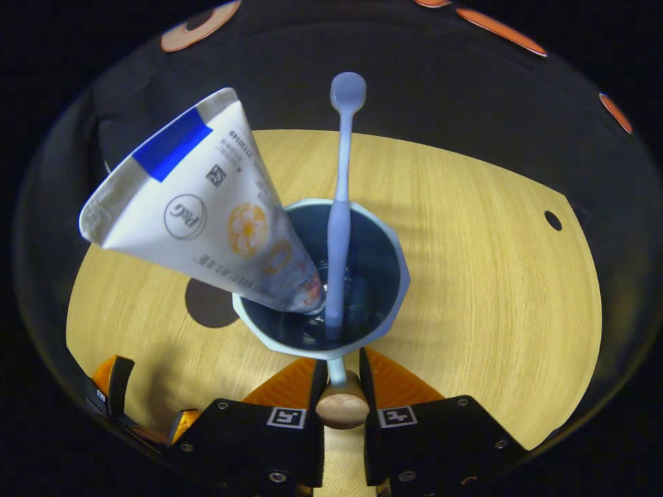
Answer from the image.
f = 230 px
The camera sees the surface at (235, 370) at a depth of 15.5 cm.
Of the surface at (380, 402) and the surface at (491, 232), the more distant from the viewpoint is the surface at (491, 232).
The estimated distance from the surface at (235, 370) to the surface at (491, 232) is 32.7 cm.
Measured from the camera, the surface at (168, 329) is 17.4 cm away.
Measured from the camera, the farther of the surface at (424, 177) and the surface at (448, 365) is the surface at (424, 177).
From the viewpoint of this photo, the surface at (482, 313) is 17.2 cm away.
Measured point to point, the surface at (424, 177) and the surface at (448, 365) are 26.6 cm apart.
